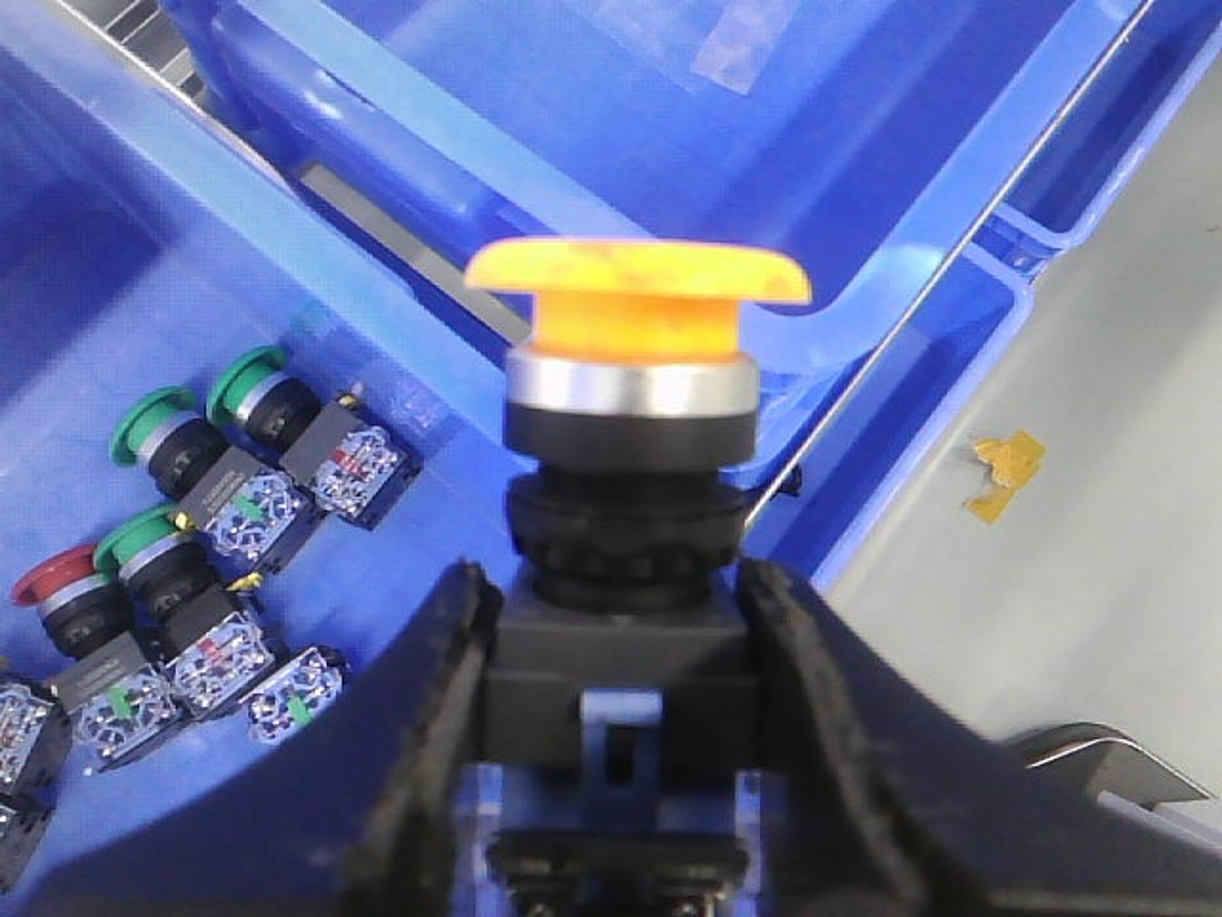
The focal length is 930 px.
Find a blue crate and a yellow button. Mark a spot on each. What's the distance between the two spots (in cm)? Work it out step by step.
Blue crate: at (837, 134), depth ≈ 43.5 cm
Yellow button: at (634, 300), depth ≈ 10.1 cm
Gap in the image plane ≈ 15.5 cm
Depth gap = 43.5 - 10.1 = 33.4 cm
Total distance = sqrt(gap in the image plane^2 + depth gap^2) = sqrt(15.5^2 + 33.4^2) = 36.8 cm
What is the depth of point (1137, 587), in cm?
109.8
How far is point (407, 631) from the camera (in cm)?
10.1
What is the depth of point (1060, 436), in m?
1.172
